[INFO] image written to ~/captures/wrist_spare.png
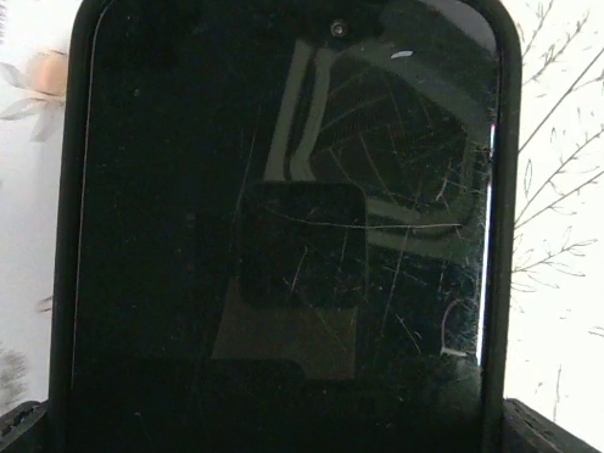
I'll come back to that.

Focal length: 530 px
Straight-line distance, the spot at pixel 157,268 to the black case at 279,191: 2.3 cm.
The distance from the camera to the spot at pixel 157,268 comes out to 8.4 cm.
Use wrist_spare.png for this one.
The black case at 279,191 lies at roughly 8.5 cm from the camera.
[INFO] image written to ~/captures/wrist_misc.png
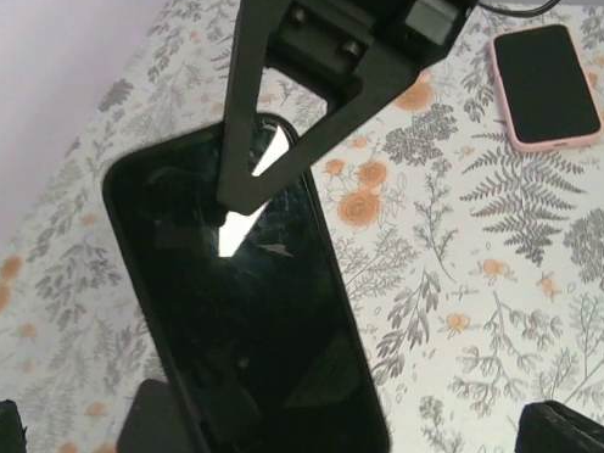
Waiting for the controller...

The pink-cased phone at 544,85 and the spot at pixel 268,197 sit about 43.2 cm from each other.
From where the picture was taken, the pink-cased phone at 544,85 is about 52.2 cm away.
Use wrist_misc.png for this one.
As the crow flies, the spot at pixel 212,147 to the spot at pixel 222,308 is 5.9 cm.
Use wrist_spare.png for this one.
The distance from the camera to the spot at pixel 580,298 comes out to 12.3 cm.
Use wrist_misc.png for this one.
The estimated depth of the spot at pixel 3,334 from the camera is 52.9 cm.
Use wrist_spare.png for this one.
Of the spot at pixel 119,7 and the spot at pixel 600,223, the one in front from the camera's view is the spot at pixel 119,7.
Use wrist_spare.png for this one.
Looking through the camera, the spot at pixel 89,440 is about 8.3 cm away.
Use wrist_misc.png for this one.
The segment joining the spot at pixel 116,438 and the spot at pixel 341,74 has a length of 39.3 cm.
